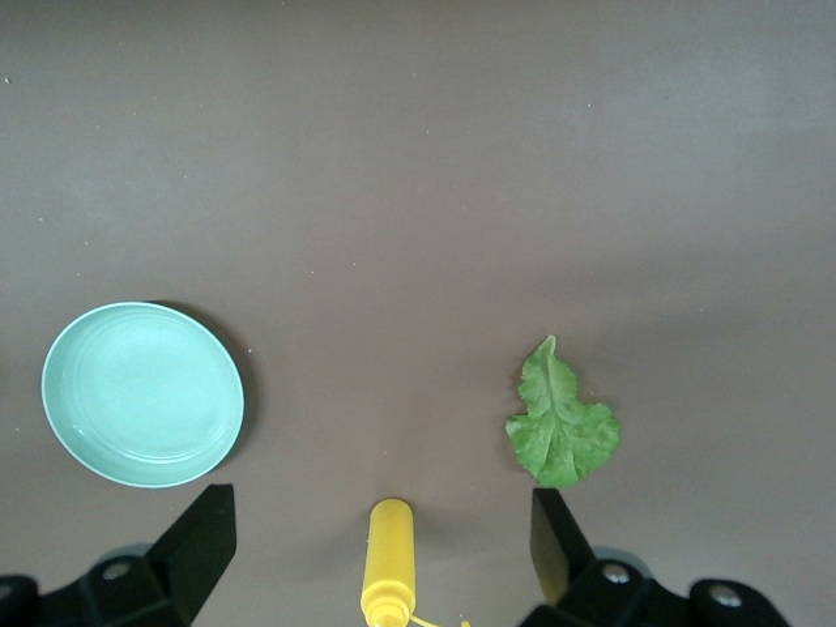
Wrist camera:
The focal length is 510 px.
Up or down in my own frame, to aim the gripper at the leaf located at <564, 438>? Down
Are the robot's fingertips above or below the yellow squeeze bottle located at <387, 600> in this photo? Above
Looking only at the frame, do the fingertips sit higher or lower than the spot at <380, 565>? Higher
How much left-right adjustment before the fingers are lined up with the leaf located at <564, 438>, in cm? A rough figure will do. Right 17 cm
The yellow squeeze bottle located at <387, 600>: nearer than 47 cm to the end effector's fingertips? Yep
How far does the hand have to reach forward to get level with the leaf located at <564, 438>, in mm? 374 mm
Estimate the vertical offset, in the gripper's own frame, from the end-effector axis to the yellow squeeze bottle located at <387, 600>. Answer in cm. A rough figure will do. Down 21 cm
